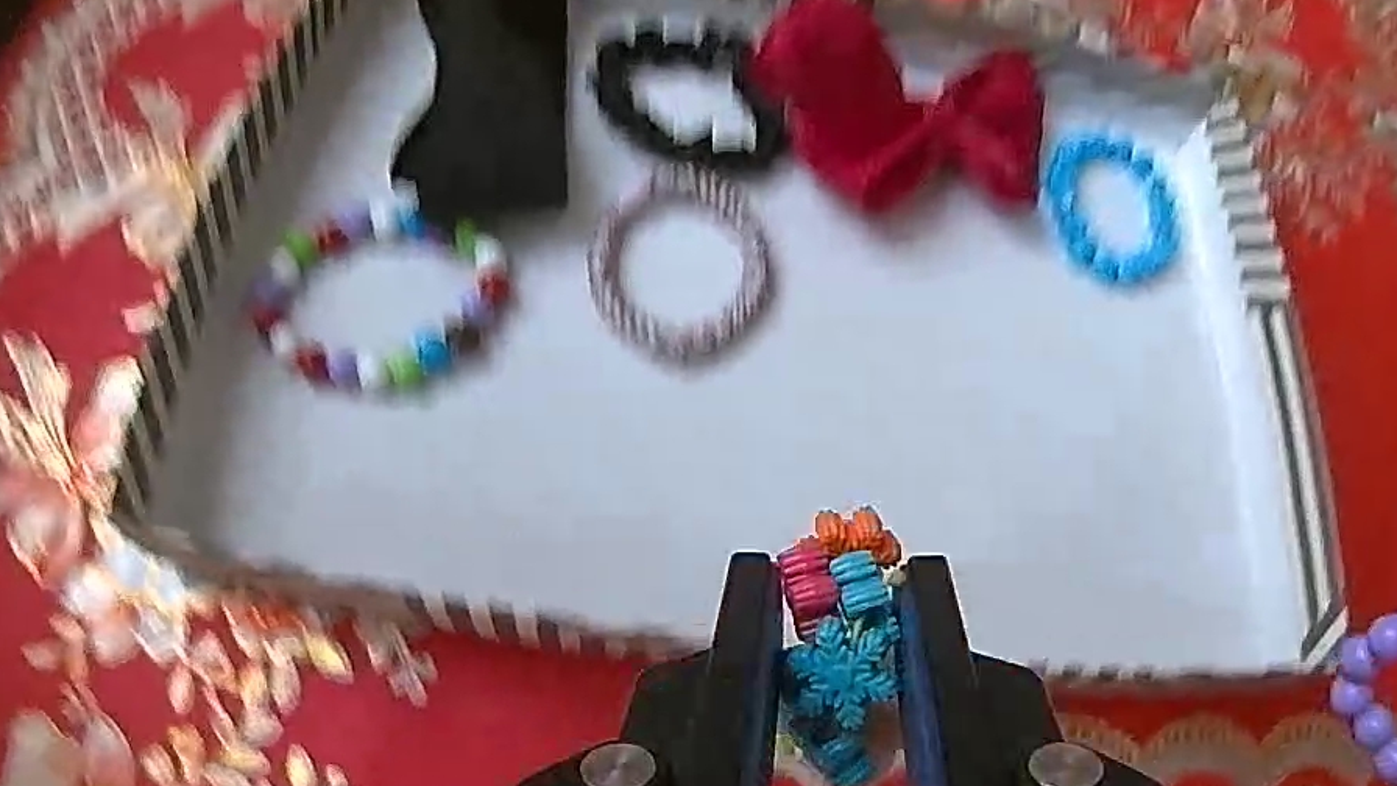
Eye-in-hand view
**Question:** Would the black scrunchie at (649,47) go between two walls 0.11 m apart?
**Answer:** yep

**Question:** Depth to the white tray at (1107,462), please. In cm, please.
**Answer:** 29.4 cm

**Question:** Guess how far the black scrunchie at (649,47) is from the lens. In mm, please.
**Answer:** 312 mm

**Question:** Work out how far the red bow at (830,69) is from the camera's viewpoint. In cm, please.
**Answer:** 29.9 cm

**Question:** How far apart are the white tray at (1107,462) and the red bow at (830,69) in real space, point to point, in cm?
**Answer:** 15.3 cm

